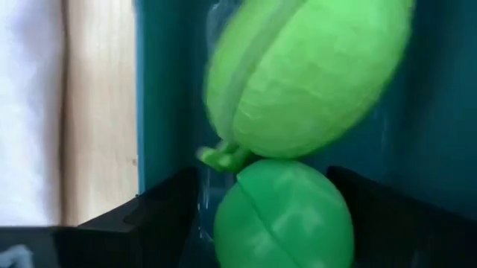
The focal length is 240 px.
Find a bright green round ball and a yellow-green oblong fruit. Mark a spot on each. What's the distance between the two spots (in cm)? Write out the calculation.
Bright green round ball: at (283, 216), depth ≈ 6.4 cm
Yellow-green oblong fruit: at (305, 74), depth ≈ 6.0 cm
Gap in the image plane ≈ 3.7 cm
Depth gap = 6.4 - 6.0 = 0.4 cm
Distance = √(gap in the image plane² + depth gap²) = √(3.7² + 0.4²) = 3.7 cm
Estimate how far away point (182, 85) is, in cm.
9.4
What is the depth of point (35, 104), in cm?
10.6
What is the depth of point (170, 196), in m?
0.076
